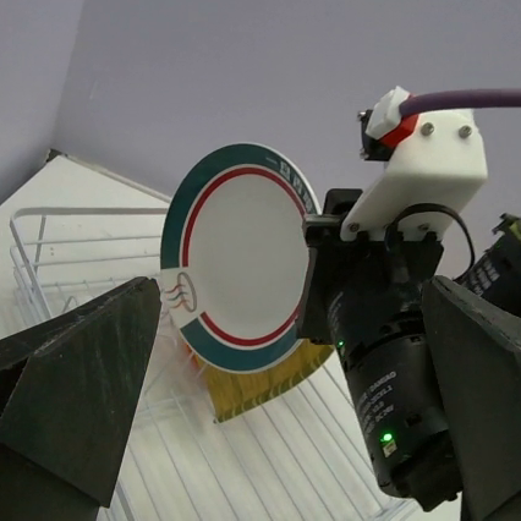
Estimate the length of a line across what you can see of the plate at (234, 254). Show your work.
Actual span ≈ 19.9 cm
Opposite edges: (219, 367), (252, 145)
Span in the image = sqrt((252 - 219)^2 + (367 - 145)^2) = 224 px
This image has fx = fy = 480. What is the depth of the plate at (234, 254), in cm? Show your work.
Depth = focal length * actual span / span in the image = 480 * 19.9 / 224 = 42.6 cm
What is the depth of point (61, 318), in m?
0.108
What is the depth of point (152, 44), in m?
0.669
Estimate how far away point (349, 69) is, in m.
0.681
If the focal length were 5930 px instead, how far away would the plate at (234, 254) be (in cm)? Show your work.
Depth = focal length * actual span / span in the image = 5930 * 19.9 / 224 = 526.8 cm
